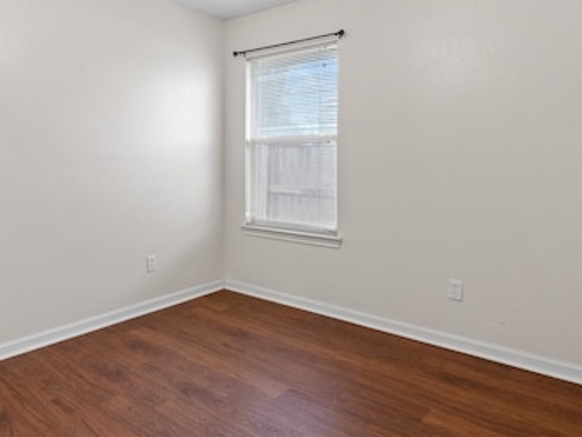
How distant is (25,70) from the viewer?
246 cm

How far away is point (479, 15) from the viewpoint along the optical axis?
2.85 meters

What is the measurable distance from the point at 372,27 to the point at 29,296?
2.91 m

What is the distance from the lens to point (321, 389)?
2491 millimetres

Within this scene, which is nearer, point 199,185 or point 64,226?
point 64,226

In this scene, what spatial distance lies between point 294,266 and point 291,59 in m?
1.68

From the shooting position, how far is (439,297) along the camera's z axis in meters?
3.17

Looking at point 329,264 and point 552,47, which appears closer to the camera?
point 552,47

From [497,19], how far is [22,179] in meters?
3.00

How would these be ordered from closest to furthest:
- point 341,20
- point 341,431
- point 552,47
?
1. point 341,431
2. point 552,47
3. point 341,20

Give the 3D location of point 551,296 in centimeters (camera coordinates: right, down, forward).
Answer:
(140, 41, 284)

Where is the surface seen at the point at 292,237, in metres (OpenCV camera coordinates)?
(-0.02, 0.14, 3.72)

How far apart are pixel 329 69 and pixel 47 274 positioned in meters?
2.50

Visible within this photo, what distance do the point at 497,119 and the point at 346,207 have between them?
1120mm

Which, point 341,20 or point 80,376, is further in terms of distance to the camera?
point 341,20

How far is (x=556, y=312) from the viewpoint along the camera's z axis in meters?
2.83

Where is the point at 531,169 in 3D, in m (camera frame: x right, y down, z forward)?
(1.32, -0.30, 2.81)

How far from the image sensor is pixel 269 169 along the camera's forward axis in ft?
12.7

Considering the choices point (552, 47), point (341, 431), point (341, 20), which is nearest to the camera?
point (341, 431)

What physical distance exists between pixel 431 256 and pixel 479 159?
68 centimetres

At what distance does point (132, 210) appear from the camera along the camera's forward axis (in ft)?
10.6

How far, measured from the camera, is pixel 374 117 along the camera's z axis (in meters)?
3.27

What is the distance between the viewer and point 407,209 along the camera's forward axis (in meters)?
3.22
